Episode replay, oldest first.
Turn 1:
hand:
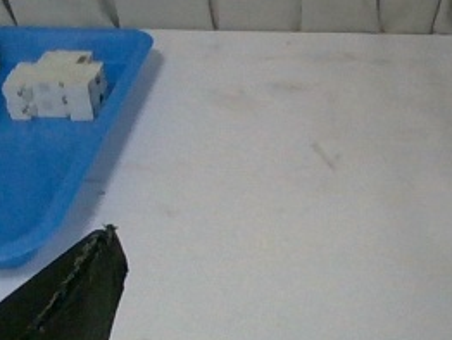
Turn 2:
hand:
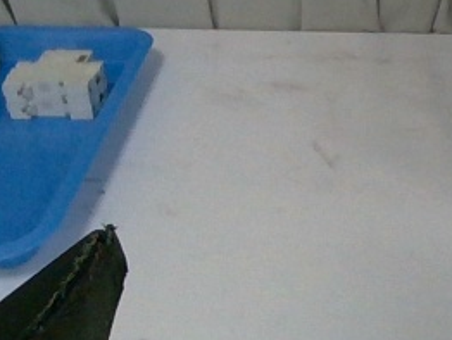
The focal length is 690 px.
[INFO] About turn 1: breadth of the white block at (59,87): 8.4 cm
